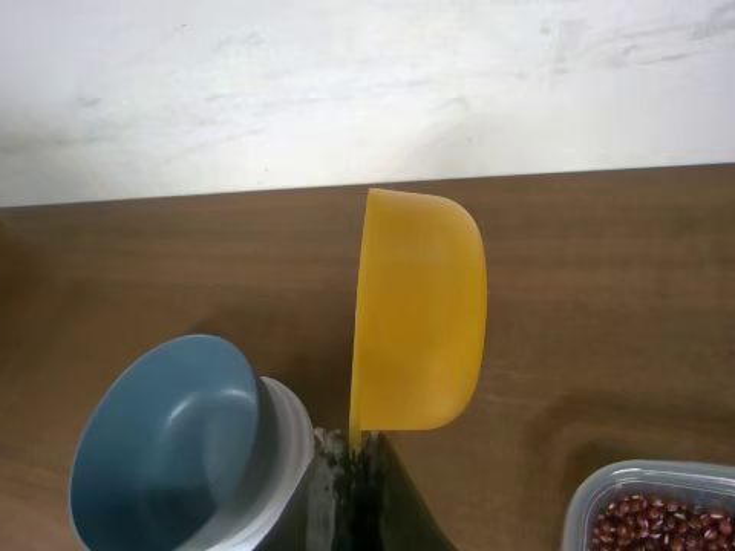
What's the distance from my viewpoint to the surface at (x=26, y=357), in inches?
25.4
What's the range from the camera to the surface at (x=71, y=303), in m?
0.677
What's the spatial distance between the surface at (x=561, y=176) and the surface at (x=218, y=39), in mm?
358
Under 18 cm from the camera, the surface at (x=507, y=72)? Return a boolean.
false
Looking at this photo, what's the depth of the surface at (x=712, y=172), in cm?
43.5
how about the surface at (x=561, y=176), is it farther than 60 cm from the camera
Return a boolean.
false
